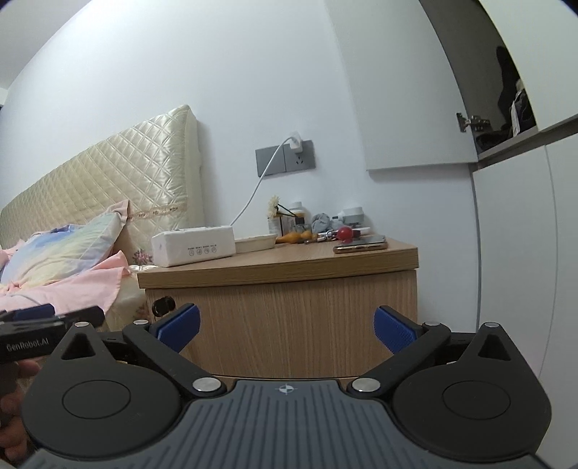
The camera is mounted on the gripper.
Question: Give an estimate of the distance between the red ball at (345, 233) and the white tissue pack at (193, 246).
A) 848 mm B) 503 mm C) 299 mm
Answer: C)

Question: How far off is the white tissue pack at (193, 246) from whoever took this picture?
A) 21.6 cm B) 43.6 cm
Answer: B)

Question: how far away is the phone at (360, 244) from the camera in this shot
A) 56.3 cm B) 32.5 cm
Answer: B)

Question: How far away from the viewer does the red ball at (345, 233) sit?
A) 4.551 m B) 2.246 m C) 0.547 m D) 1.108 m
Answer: C)

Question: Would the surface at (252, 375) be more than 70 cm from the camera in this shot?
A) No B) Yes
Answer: A)

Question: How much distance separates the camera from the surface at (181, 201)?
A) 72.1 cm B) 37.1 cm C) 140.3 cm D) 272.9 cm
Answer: A)

